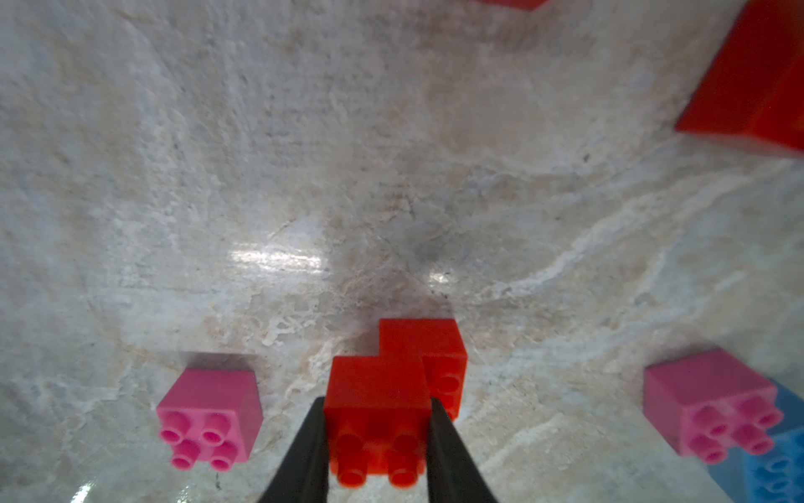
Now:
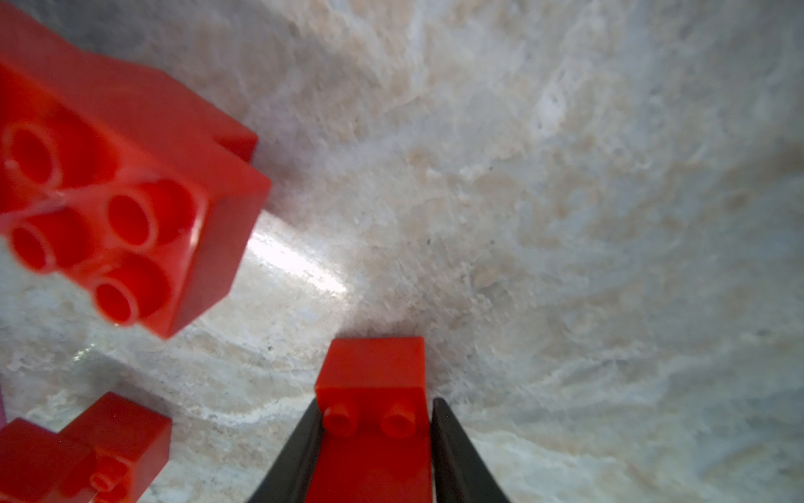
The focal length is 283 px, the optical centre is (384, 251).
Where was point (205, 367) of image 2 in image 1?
[503, 227]
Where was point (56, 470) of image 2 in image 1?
[419, 376]
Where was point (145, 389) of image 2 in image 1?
[428, 293]
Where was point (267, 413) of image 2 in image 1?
[574, 255]
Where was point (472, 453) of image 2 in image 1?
on the gripper
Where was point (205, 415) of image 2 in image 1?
[498, 294]
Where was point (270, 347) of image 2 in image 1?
[585, 160]
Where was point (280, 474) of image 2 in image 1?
on the gripper
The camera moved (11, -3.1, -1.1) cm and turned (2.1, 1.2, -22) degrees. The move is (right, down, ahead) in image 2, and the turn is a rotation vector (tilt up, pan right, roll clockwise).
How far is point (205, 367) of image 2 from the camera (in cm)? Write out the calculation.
Match in image 1: (503, 227)
Lens distortion: small
With the camera's turn undone = (503, 227) rotated by (-2.1, -1.2, 22) degrees = (495, 282)
Disparity in x = 495 - 205 = 290 px
Pixels from centre = 495 - 384 = 111 px
Depth = (focal length * move right - pixels from centre * move ahead) / disparity = (283 * 11 - 111 * (-1.1)) / 290 = (3113 - (-122.1)) / 290 = 3235.1 / 290 = 11.2 cm
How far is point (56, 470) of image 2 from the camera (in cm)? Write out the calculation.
Match in image 1: (419, 376)
Lens distortion: small, but non-square pixels can throw off triangulation
Estimated depth: about 10.0 cm
